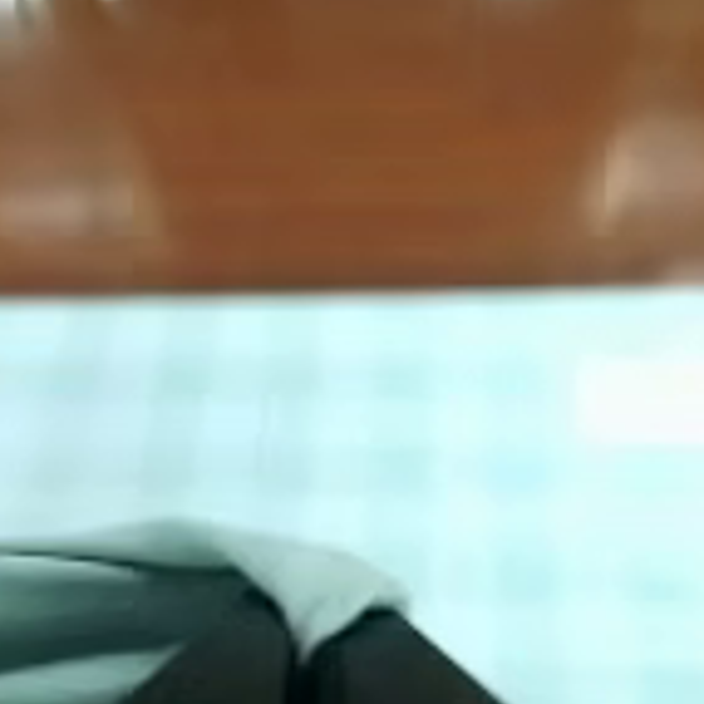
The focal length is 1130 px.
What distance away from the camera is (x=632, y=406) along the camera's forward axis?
0.73 metres

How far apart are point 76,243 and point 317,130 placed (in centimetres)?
21.1

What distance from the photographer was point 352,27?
97.0 cm

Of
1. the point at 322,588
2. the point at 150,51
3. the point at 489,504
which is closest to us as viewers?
the point at 322,588

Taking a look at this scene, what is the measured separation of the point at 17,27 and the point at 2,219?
232 mm

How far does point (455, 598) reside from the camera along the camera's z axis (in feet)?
2.17

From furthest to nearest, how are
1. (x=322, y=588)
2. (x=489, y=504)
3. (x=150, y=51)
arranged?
(x=150, y=51), (x=489, y=504), (x=322, y=588)

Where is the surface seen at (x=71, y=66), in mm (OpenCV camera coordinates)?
(-242, -247, 968)

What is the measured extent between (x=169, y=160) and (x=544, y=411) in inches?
14.32

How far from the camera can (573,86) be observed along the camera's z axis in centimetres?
91.0

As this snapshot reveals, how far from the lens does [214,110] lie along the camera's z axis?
3.025 ft

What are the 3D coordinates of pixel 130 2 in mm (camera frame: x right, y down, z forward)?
(-199, -313, 1010)

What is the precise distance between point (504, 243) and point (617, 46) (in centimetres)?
23.0

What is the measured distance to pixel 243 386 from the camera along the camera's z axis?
76.6cm

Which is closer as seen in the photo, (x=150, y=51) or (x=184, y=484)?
(x=184, y=484)

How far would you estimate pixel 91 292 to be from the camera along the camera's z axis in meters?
0.82

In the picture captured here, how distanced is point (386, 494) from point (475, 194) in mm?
260

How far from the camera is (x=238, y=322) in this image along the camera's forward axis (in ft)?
2.62

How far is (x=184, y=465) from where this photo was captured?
732mm

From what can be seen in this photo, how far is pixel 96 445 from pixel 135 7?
45.3cm

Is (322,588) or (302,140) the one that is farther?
(302,140)

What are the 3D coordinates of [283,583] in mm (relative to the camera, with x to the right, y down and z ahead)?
(-11, 37, 180)

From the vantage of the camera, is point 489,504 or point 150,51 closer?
point 489,504
